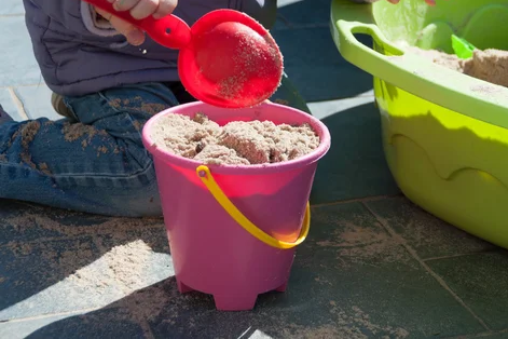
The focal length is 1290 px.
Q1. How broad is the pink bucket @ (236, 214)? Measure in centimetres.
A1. 18.8 centimetres

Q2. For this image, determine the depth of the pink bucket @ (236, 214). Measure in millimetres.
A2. 1142 millimetres

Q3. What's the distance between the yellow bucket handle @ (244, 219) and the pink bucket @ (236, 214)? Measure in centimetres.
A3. 0.9 centimetres

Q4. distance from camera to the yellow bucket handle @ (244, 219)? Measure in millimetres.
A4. 1146 millimetres

